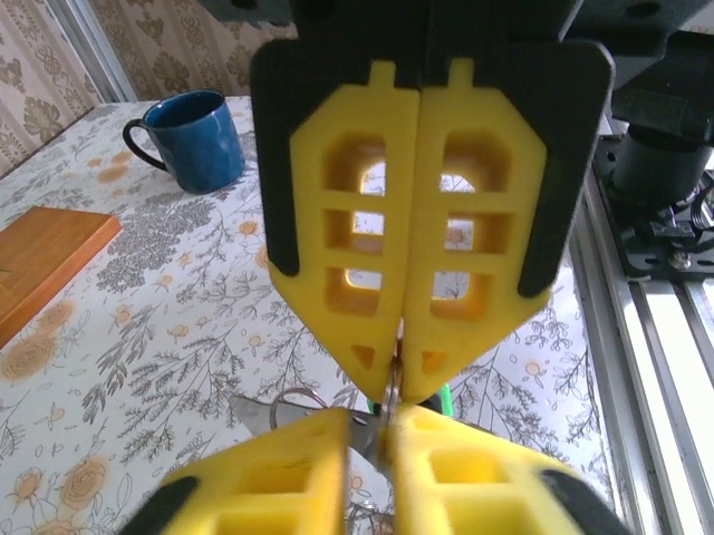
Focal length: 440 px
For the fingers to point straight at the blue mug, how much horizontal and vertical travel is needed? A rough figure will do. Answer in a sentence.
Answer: Move the gripper 17 cm left and 1 cm up.
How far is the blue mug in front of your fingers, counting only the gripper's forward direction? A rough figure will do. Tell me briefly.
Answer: 38 cm or so.
